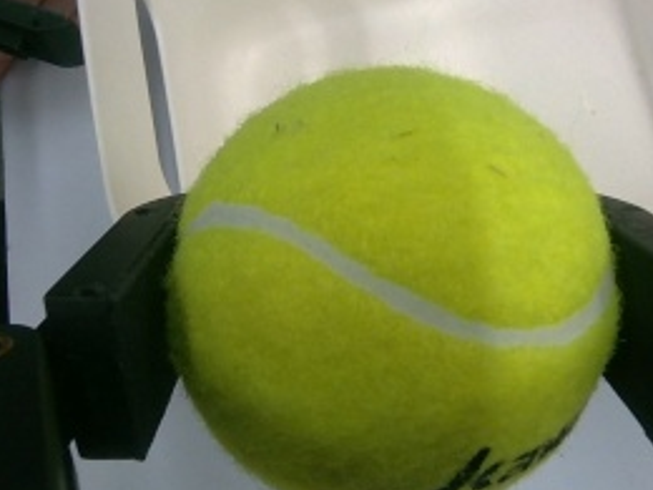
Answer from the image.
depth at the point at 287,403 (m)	0.07
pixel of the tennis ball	393,300
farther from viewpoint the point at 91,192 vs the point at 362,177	point at 91,192
